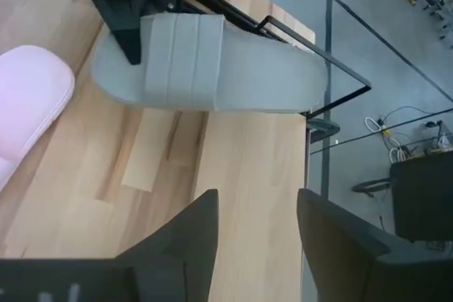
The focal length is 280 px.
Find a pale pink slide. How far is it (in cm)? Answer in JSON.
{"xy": [19, 90], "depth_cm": 29.7}
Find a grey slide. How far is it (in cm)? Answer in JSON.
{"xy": [212, 68], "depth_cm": 27.6}
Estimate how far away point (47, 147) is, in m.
0.331
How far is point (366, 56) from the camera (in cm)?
252.6
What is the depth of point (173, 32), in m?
0.274
